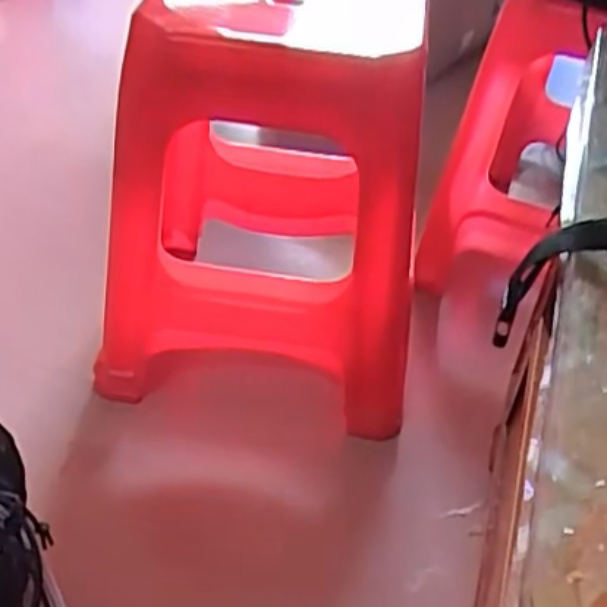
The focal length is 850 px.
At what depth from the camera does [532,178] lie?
1.70 meters

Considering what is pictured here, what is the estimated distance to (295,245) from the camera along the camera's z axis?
4.614ft

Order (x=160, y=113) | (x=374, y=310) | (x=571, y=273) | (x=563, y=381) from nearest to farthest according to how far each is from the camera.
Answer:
(x=563, y=381)
(x=571, y=273)
(x=160, y=113)
(x=374, y=310)

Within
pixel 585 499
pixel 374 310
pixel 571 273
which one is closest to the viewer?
pixel 585 499

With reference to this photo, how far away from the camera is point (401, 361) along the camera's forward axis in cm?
107.2

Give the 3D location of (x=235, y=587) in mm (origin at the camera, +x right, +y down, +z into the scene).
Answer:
(-82, 341, 1009)

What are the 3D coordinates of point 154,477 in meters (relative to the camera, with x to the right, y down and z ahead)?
(-0.185, 0.216, 1.046)

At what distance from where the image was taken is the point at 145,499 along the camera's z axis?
1.04 metres

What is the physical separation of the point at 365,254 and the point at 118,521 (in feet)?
1.47

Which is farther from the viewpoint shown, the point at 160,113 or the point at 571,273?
the point at 160,113

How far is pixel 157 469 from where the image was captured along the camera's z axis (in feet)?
3.45

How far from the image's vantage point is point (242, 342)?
106.0cm

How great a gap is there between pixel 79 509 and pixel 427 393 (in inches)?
20.34

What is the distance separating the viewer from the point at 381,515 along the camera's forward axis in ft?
3.37

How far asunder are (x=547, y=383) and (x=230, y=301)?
2.024 feet

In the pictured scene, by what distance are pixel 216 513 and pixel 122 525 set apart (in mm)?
121

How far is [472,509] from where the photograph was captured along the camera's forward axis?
1.03 metres

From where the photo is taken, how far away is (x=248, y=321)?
40.95 inches

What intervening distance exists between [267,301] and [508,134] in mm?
641

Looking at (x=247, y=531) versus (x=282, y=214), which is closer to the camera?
(x=247, y=531)

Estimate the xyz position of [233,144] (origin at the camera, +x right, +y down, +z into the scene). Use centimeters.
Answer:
(-10.0, -22.7, 122.5)

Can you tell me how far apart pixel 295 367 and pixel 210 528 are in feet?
0.79

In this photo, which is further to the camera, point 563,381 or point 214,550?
point 214,550
